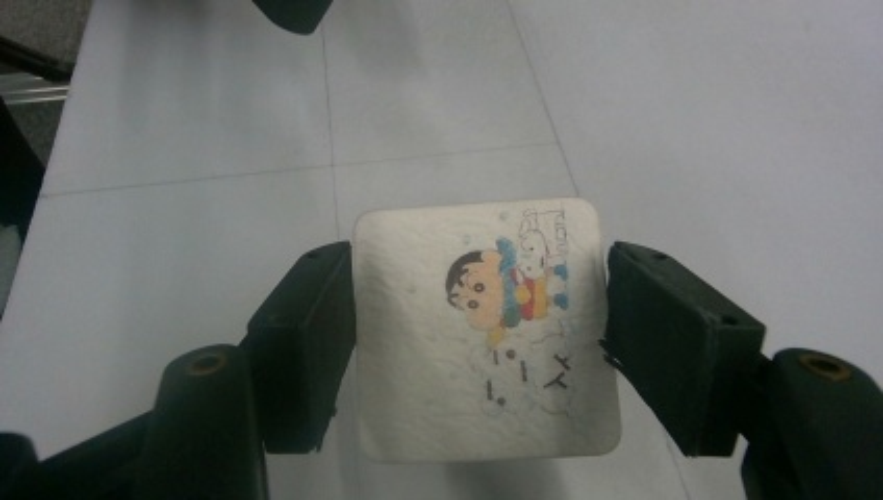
the depth at the white cartoon coaster, in cm?
Answer: 8.3
Would you say the white cartoon coaster is wider than 7 centimeters?
Answer: no
